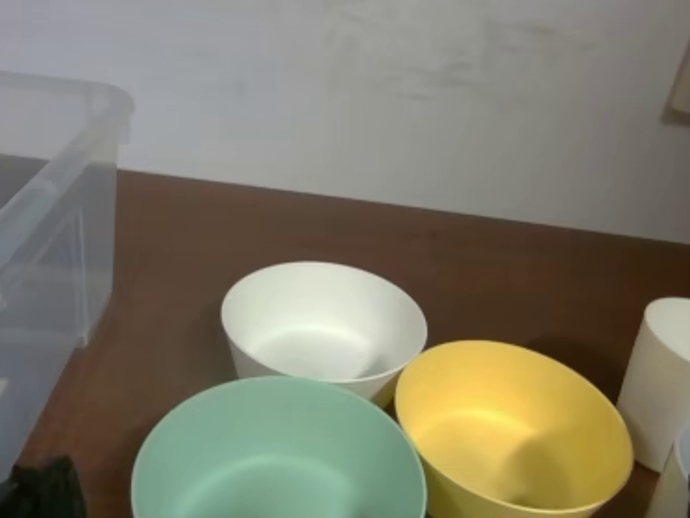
If the robot turns its camera a little to the right, does the container located at (515, 428) move toward the middle of the view?
yes
Would the container located at (515, 428) appear on the right or left if this photo were shown mirrored?
left
